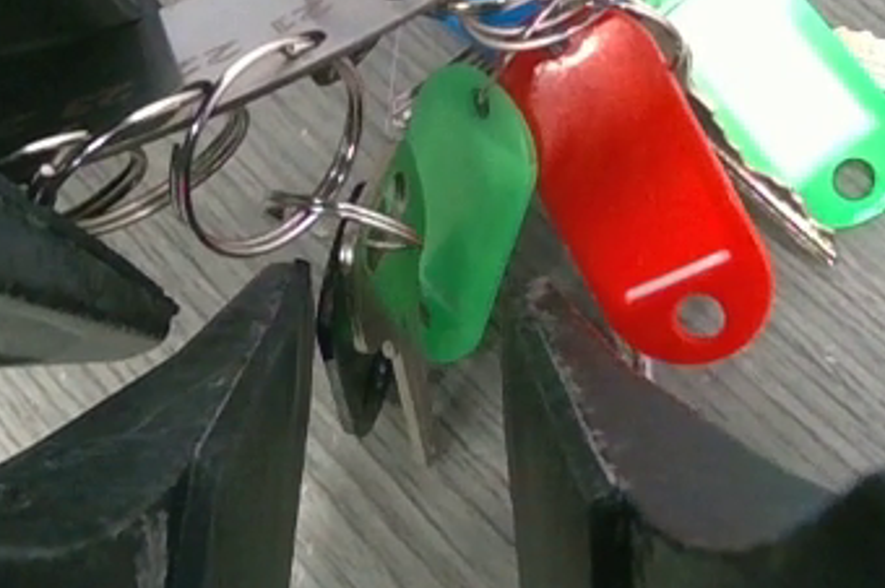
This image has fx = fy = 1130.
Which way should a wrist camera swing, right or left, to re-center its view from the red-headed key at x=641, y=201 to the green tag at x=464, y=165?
left

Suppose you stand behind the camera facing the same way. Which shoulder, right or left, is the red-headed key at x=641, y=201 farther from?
left

